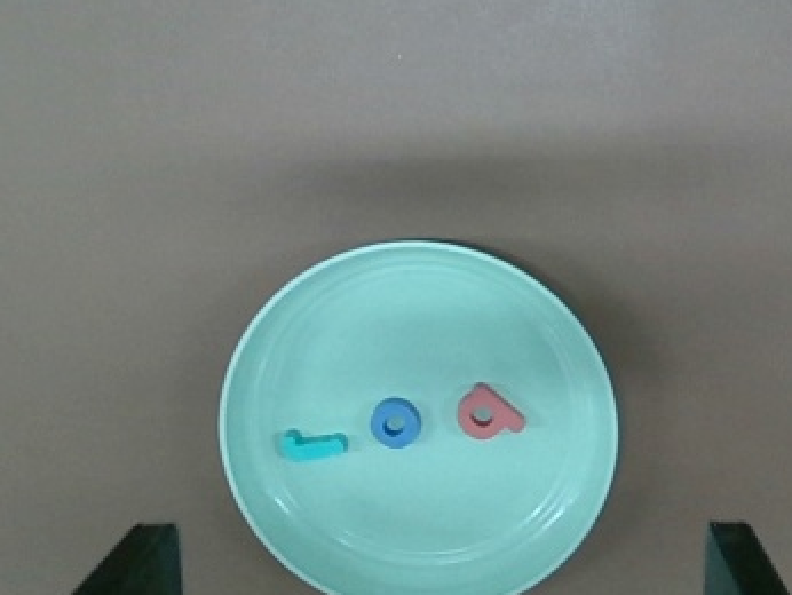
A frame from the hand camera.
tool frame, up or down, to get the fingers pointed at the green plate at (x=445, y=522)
down
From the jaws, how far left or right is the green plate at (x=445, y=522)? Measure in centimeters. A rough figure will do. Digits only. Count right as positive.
-2
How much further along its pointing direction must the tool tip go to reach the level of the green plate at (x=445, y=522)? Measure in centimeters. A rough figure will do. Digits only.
30
